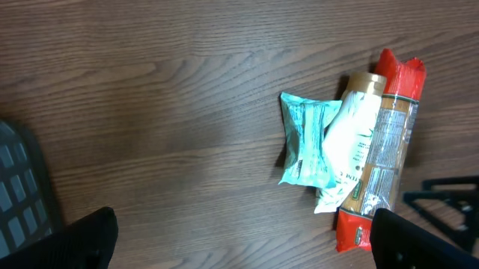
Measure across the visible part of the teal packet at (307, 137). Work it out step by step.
True size: about 12.0 cm
Endpoints: (304, 186), (311, 100)
Size in pixels = sqrt((311 - 304)^2 + (186 - 100)^2) = 86 px
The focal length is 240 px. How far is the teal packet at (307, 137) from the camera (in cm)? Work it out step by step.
Distance from the camera = focal length * true size / size in pixels = 240 * 12.0 / 86 = 33.5 cm
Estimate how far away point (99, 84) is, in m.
0.312
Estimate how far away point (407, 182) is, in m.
0.406
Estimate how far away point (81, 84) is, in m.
0.309
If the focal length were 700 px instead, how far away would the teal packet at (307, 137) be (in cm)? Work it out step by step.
Distance from the camera = focal length * true size / size in pixels = 700 * 12.0 / 86 = 97.7 cm
